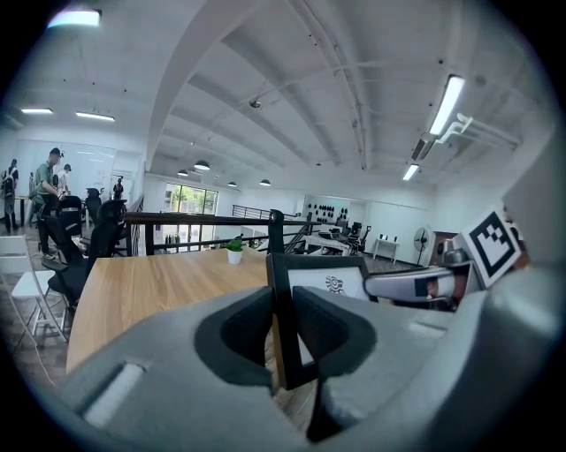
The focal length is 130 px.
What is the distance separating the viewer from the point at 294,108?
2416 mm

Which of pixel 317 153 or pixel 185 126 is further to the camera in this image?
pixel 317 153

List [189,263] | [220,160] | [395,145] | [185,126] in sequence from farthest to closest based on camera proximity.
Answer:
[220,160]
[185,126]
[395,145]
[189,263]

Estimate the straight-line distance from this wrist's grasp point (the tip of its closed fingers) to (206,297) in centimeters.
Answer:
57.4

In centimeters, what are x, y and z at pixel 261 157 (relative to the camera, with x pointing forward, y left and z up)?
(597.6, 100.6, 312.9)

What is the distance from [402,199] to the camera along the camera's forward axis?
4054mm

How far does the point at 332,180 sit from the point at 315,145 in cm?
189.0

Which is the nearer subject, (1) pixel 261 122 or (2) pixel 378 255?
(1) pixel 261 122

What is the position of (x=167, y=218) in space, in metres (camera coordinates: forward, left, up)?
(0.788, 0.826, 0.030)

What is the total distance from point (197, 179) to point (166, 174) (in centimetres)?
164.5

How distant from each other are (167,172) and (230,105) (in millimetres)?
5021

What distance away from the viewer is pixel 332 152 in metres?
4.561

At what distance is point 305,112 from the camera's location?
2.681 m

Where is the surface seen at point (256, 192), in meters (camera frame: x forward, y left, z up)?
(7.428, 1.452, 1.758)

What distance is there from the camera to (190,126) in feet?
10.801

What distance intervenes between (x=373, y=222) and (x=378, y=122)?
3.687m

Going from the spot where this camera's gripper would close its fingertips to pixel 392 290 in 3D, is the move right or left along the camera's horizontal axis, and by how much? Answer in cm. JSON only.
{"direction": "right", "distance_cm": 11.0}

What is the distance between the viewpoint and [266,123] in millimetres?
3527

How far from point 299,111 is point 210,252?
3378 mm

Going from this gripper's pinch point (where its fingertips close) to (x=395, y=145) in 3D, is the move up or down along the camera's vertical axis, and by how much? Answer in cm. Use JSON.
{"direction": "up", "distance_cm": 218.2}

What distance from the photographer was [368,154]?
3570 mm

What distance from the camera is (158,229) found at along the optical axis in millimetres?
5521

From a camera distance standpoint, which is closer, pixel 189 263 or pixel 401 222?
pixel 189 263

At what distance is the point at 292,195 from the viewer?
6633mm

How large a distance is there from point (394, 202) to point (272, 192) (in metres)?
5.683

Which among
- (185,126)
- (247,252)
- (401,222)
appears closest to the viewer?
(247,252)

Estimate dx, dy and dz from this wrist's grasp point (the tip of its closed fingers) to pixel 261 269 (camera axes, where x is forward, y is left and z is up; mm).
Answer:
(762, 151, -267)
